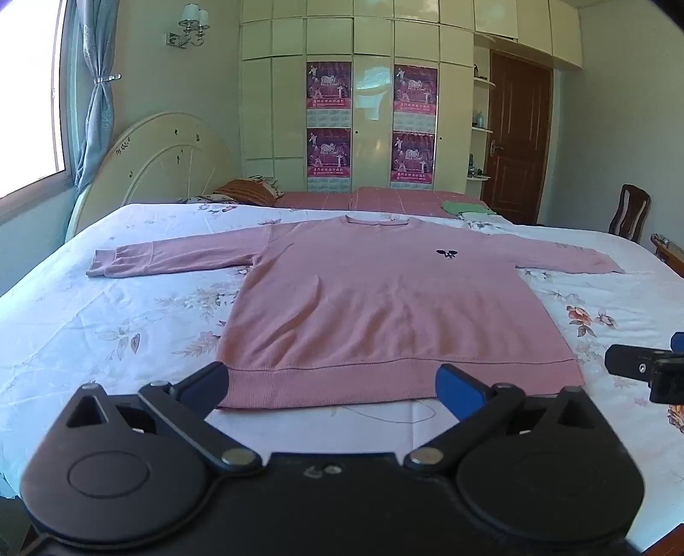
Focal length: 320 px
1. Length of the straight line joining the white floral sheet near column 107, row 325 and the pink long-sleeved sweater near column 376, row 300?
~40.9 centimetres.
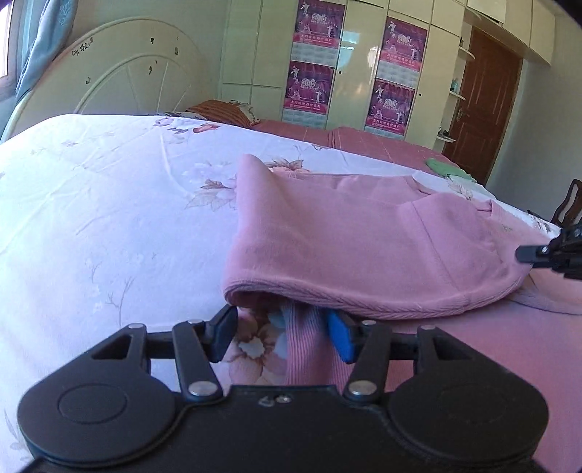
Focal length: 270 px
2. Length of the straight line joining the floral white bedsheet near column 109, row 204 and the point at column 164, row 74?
~132.7 centimetres.
